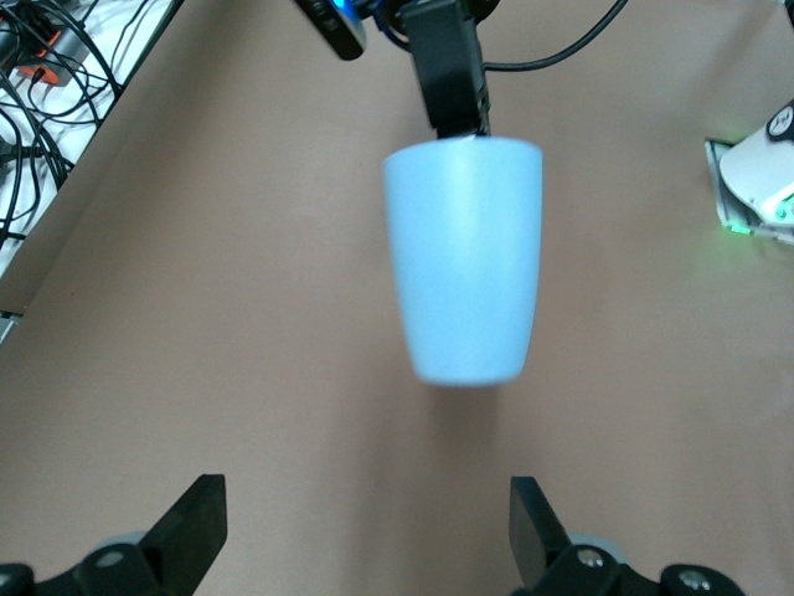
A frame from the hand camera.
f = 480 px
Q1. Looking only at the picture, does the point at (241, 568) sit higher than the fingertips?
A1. no

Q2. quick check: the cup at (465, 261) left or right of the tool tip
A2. right

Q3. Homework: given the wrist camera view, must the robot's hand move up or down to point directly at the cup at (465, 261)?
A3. up

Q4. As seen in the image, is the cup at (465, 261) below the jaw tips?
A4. no

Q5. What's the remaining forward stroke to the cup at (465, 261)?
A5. 0.112 metres

